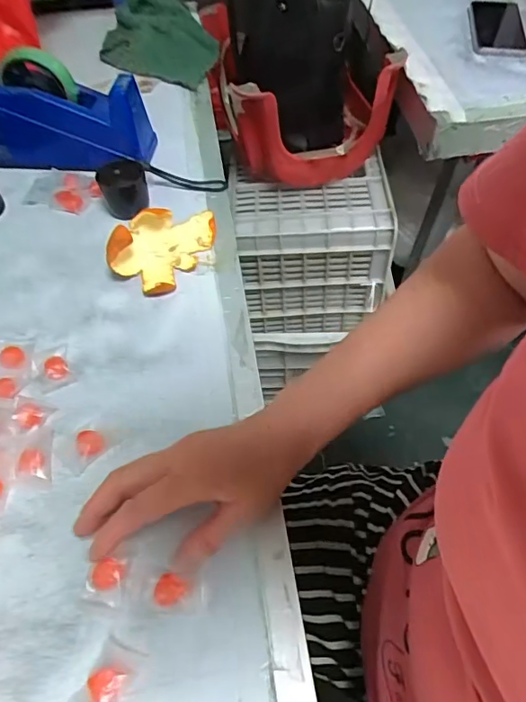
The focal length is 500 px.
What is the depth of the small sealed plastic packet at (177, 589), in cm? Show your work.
Endpoints: (148, 596), (207, 596)
Physical size ≈ 4.1 cm
Apparent size = 207 − 148 = 59 px
Distance from the camera = focal length × physical size ÷ apparent size = 500 × 4.1 ÷ 59 = 34.7 cm
